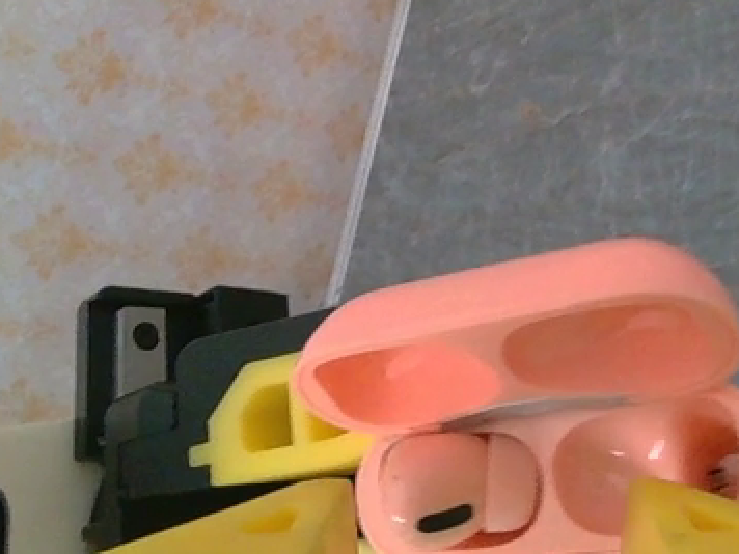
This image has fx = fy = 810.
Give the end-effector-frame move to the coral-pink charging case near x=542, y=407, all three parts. Right: 0.7 cm, up: 0.2 cm and forward: 1.7 cm
